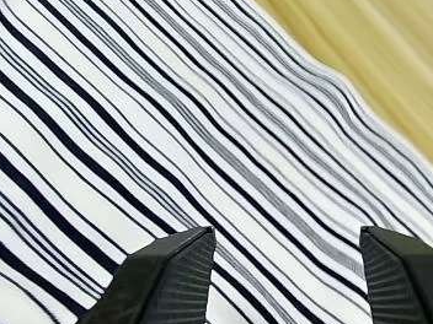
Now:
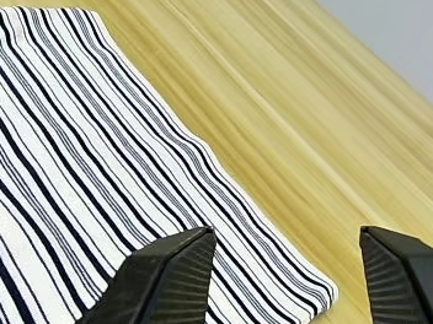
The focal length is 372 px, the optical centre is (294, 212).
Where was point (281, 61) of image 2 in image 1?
out of view
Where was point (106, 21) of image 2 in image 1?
out of view
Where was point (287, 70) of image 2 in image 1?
out of view
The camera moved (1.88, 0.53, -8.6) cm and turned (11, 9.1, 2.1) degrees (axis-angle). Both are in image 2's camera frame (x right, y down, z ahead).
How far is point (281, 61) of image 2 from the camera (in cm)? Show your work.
Same point in image 1: out of view, so can't triangulate
Depth by eye ≈ 50.8 cm
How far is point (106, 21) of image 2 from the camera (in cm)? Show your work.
Same point in image 1: out of view, so can't triangulate
Depth by eye ≈ 34.4 cm
